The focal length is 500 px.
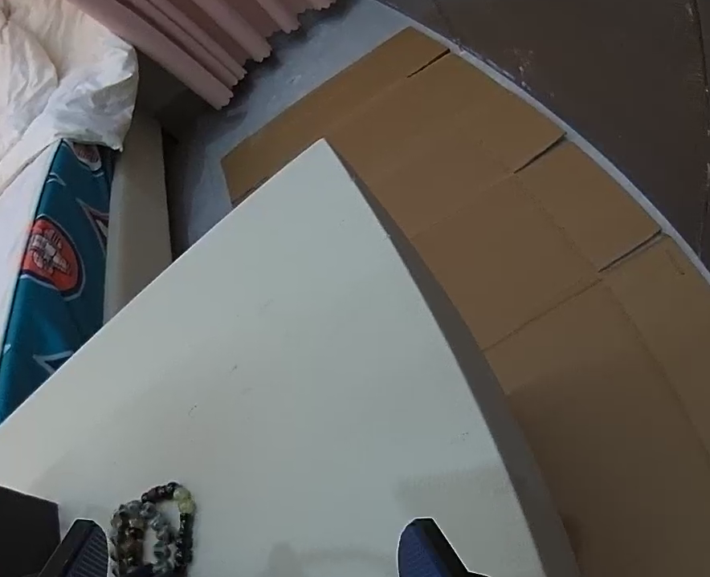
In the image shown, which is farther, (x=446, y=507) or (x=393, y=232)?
(x=393, y=232)

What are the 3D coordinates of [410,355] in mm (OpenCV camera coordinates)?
(23, 27, 203)

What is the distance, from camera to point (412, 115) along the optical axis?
3.417 ft

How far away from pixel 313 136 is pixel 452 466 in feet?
3.687

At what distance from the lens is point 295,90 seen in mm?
1375

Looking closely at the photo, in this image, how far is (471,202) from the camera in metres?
0.832

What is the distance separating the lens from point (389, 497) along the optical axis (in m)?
0.174

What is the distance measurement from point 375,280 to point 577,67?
2.028 feet

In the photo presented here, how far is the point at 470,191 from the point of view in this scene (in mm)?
845

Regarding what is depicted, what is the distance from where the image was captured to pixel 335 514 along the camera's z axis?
18.2 cm

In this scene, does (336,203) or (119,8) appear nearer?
(336,203)

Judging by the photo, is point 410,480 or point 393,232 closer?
point 410,480

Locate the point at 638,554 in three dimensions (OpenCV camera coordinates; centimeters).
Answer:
(34.0, 26.5, 43.6)

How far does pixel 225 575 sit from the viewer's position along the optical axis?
0.625 feet

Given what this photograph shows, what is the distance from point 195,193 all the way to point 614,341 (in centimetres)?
115.4

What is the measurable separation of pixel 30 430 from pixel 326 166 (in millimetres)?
334

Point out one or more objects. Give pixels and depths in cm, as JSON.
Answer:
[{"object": "teal sheet", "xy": [49, 298], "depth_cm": 61.9}, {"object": "white table", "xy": [306, 346], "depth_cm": 23.6}]

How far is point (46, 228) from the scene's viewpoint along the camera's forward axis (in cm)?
71.5
